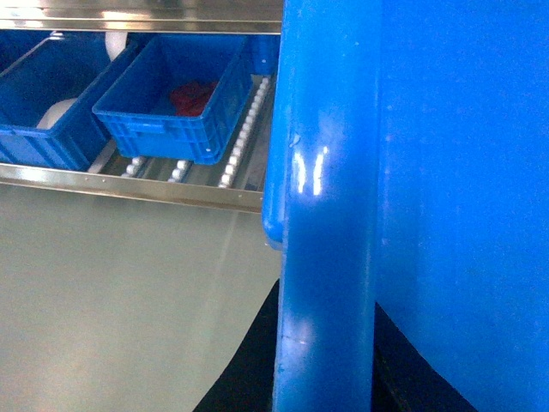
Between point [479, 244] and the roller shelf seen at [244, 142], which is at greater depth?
The roller shelf seen at [244, 142]

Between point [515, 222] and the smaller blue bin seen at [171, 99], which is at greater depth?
The smaller blue bin seen at [171, 99]

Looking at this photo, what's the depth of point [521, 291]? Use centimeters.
About 20.2 cm

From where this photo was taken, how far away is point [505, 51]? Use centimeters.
About 22.6 cm

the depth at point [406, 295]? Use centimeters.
About 19.4 cm

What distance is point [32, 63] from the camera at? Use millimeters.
About 1080 mm

